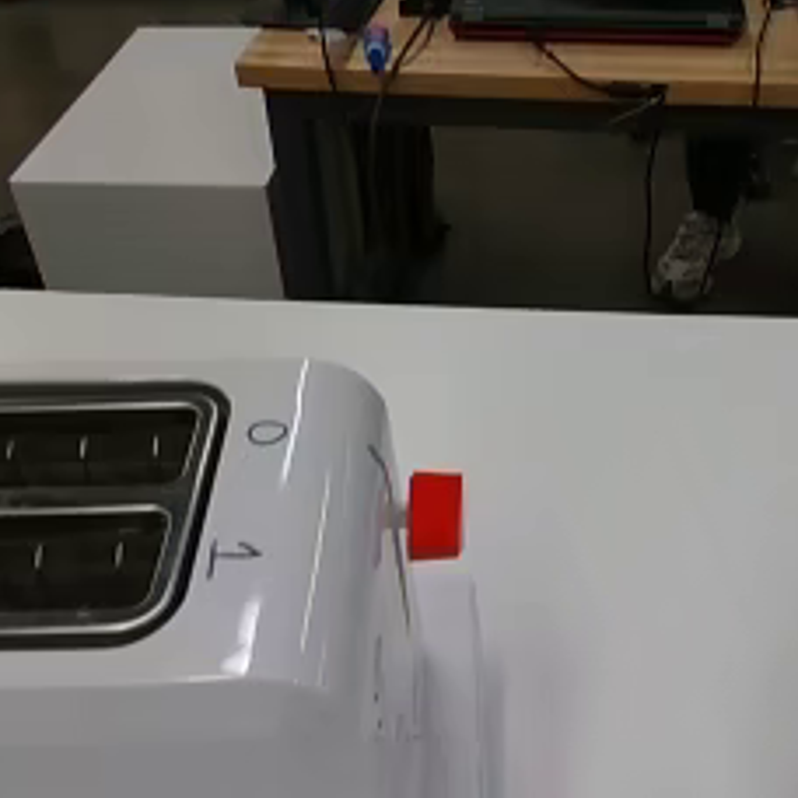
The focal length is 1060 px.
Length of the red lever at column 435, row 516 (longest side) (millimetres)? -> 26 mm.
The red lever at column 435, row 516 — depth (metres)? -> 0.331 m.
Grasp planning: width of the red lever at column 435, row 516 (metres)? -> 0.016 m.
